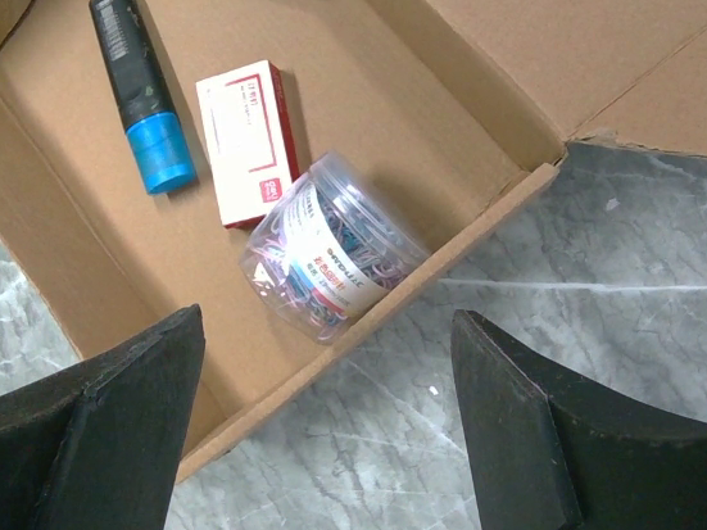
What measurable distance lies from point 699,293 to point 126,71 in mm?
270

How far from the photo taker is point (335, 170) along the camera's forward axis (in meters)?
0.200

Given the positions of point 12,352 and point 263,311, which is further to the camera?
point 12,352

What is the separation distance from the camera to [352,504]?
0.847 ft

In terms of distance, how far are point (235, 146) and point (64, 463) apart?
190 mm

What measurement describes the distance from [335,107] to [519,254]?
0.344 feet

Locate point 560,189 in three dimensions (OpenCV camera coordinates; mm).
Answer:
(86, -32, 232)

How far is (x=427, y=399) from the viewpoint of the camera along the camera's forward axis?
0.814 feet

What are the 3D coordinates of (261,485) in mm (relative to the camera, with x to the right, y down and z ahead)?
(-45, 106, 270)

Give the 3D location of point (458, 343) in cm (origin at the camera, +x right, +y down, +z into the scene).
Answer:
(2.6, 1.9, 13.9)

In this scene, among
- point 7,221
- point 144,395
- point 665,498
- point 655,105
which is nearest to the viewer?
point 665,498

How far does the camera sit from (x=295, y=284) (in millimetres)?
207

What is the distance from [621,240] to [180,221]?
20.1cm

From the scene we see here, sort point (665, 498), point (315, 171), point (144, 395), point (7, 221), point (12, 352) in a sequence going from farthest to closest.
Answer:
point (12, 352), point (7, 221), point (315, 171), point (144, 395), point (665, 498)

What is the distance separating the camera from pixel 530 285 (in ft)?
0.772

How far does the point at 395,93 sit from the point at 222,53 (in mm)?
89

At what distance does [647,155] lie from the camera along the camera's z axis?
0.731 feet

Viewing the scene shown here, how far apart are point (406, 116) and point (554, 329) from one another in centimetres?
11.2

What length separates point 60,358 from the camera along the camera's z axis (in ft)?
0.978

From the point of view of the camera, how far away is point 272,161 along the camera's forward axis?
24.5 cm

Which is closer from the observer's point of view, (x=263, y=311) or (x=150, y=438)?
(x=150, y=438)

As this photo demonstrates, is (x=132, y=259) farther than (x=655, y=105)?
Yes

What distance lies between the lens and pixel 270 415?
200 millimetres
